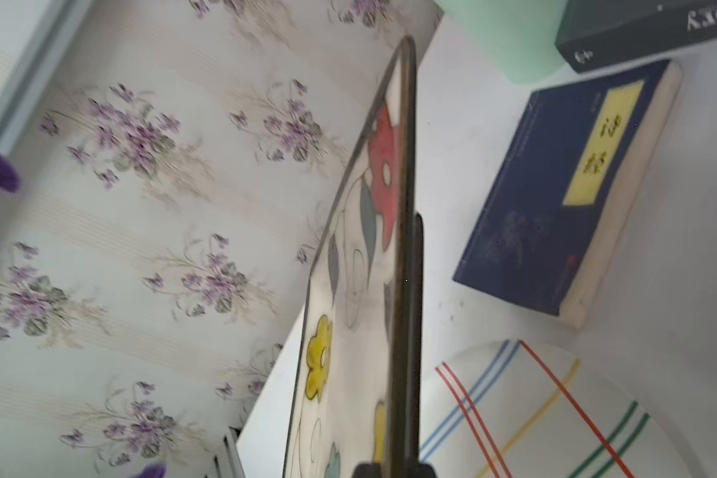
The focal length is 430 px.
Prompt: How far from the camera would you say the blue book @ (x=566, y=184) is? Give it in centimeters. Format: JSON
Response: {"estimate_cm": 33.1}

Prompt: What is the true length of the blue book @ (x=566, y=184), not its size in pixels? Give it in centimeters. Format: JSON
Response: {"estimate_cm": 18.4}

